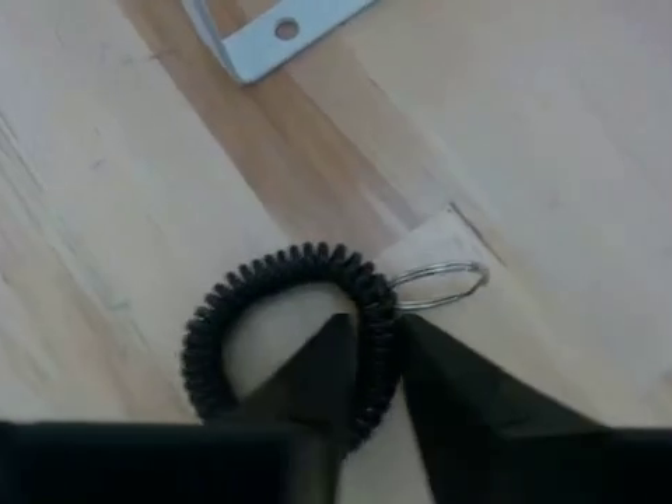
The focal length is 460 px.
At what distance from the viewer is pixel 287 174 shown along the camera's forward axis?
9.4 centimetres

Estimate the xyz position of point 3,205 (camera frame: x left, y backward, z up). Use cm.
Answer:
(7.1, -9.6, 1.0)

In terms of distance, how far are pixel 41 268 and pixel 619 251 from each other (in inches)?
4.52

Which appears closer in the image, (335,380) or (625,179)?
(335,380)

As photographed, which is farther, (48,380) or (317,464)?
(48,380)

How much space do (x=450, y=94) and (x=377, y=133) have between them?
1.7 centimetres

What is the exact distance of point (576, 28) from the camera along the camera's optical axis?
95 millimetres

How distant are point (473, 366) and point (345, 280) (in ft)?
0.09

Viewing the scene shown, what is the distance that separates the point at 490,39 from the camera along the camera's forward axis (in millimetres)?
95

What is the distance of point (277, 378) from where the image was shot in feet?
0.23

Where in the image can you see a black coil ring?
(291, 336)

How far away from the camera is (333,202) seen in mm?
93

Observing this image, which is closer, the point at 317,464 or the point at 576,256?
the point at 317,464

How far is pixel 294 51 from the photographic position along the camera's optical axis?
9.7 cm

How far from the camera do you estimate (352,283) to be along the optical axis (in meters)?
0.09

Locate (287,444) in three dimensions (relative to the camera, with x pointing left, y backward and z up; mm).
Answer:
(4, -34, -15)

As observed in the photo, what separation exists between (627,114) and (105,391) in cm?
12.0

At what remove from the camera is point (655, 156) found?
9.1cm
